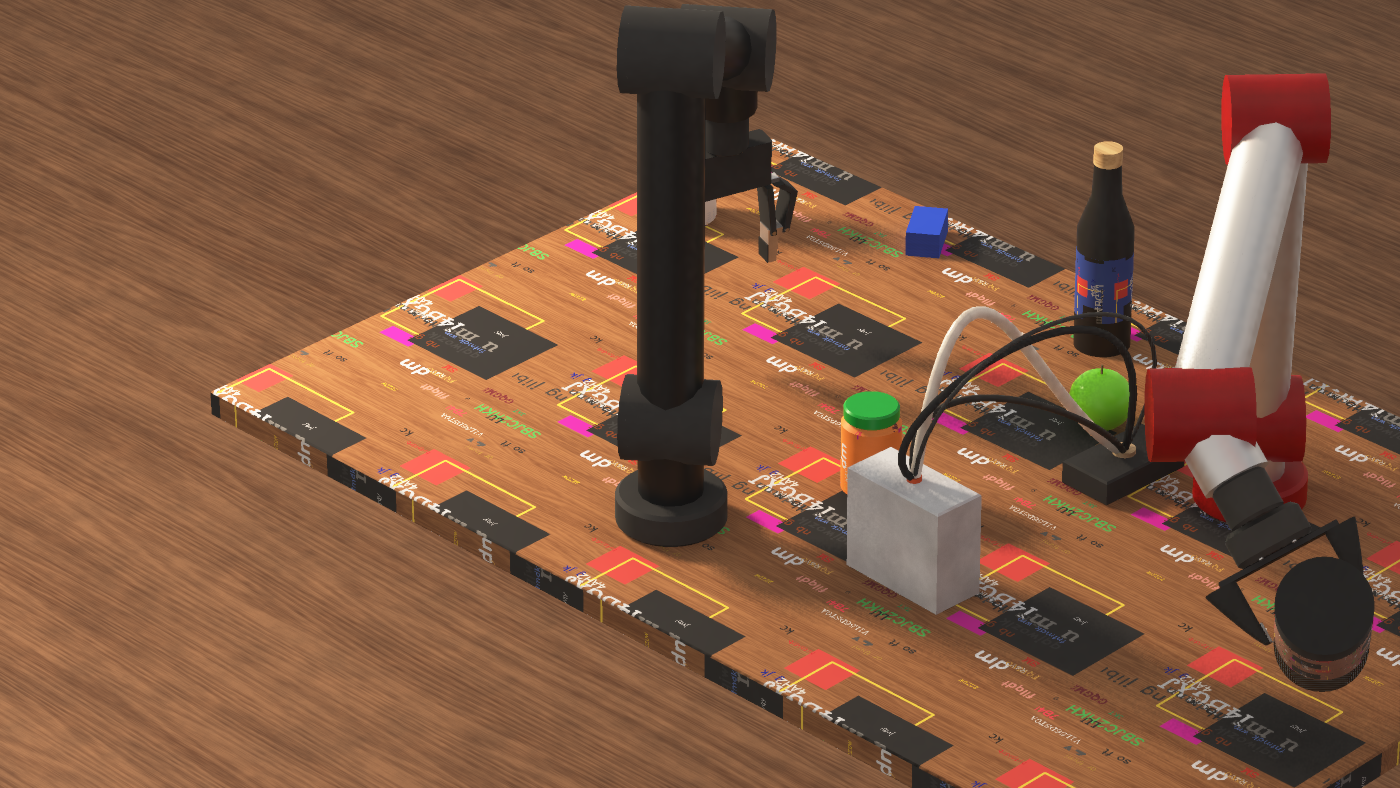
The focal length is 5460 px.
**The bottle at (1104, 256) from point (681, 453), distance? A rough figure will do.**
about 0.6m

**Which one is more in the foreground, the block at (926, 232) or point (1316, 372)?**
the block at (926, 232)

**In this picture, how far from the camera is point (1310, 432)? A rough figure will do.**
about 5.6m

**Need depth of the bottle at (1104, 256) from the camera. A rough figure will do.**
about 5.7m

**From this vantage point, how far off is point (692, 113)? A rough figure will do.**
about 5.2m

**From this vantage point, how far off is point (600, 499)? A rough figure will do.**
about 5.5m

**What depth does the camera see point (769, 76) at? A rough figure will do.**
about 5.6m

**Where along the depth axis is point (681, 453), counting from the camera? A rough figure will do.**
about 5.4m

